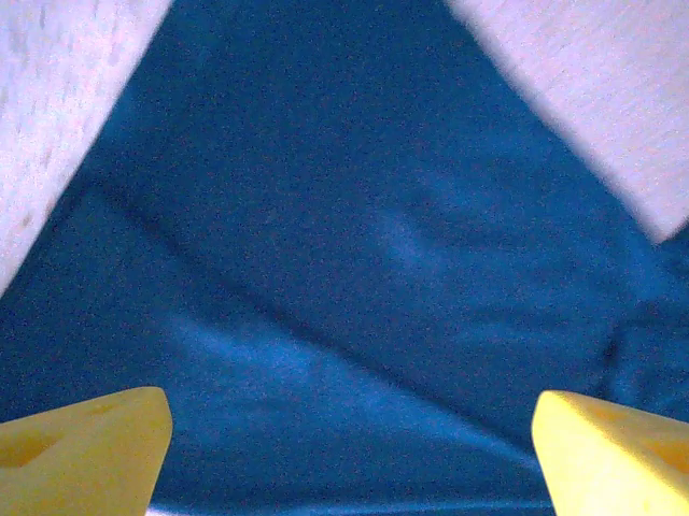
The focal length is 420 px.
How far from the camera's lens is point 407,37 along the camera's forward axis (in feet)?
0.79

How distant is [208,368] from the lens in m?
0.21

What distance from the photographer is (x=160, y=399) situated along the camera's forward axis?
0.300 feet

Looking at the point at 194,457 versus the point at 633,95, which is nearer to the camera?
the point at 194,457

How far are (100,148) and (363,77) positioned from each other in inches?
5.44

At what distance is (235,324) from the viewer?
8.41 inches

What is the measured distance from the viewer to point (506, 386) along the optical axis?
29.1 centimetres

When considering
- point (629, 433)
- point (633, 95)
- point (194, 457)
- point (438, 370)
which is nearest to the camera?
point (629, 433)

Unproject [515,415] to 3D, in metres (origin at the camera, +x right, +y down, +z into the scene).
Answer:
(0.122, 0.113, 0.296)

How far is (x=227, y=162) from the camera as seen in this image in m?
0.21

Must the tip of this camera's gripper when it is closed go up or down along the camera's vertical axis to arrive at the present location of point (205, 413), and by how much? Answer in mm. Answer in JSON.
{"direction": "down", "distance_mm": 46}

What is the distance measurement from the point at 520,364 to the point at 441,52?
216mm

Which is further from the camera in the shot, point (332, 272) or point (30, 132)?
point (332, 272)

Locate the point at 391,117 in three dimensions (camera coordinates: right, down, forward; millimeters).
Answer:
(27, -81, 241)

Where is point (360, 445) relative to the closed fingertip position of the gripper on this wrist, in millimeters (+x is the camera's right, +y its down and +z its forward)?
(8, 79, 158)

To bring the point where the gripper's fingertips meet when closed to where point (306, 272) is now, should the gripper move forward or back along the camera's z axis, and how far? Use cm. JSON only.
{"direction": "forward", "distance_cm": 13.3}

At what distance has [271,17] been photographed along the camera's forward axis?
210 millimetres

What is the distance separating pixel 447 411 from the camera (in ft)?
0.90

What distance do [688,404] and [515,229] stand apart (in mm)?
273

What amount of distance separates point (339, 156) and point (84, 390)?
0.558ft

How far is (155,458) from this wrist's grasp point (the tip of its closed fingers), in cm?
4.3

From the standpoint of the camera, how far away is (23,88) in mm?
174

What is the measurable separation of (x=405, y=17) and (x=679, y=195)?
29.5 cm

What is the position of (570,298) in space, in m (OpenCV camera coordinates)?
(0.169, 0.031, 0.312)

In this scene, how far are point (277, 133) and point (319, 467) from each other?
18.9cm

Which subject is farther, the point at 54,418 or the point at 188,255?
the point at 188,255

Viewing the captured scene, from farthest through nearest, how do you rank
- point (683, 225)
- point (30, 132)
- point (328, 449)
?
1. point (683, 225)
2. point (328, 449)
3. point (30, 132)
